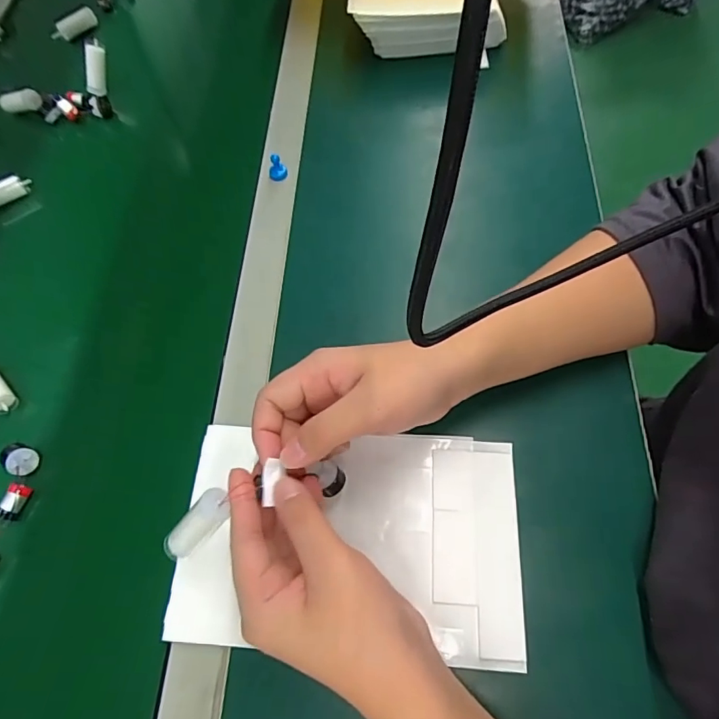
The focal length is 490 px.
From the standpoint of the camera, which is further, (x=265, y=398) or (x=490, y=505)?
(x=490, y=505)

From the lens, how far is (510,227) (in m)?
0.480

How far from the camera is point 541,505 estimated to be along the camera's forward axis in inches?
13.97

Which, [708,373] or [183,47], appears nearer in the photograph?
[708,373]

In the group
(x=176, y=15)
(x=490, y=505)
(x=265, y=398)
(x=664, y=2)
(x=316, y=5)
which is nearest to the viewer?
(x=265, y=398)

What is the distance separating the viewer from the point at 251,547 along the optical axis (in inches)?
10.65

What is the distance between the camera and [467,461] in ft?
1.198

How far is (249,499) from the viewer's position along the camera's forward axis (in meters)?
0.284

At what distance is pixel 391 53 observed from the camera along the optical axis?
22.60 inches

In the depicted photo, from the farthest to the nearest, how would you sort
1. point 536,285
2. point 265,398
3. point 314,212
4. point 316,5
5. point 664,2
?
point 664,2, point 316,5, point 314,212, point 265,398, point 536,285

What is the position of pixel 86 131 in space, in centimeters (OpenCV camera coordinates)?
(-34.0, -28.3, 60.8)

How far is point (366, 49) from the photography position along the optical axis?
56.6 centimetres

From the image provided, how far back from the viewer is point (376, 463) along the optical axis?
1.186 feet

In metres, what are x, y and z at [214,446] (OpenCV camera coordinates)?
(-0.114, 0.068, 0.378)

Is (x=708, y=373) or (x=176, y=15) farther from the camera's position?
(x=176, y=15)

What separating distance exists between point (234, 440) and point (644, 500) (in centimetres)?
30.2

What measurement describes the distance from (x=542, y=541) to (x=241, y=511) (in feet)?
0.707

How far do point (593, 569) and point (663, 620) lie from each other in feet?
0.155

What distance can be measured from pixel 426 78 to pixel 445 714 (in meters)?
0.612

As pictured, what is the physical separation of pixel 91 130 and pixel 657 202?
62.7 centimetres

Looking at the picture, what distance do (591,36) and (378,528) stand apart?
2.074 meters

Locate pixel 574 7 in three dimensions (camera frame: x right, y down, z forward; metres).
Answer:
(0.774, -1.265, 1.784)

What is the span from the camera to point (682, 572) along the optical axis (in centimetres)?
29.9
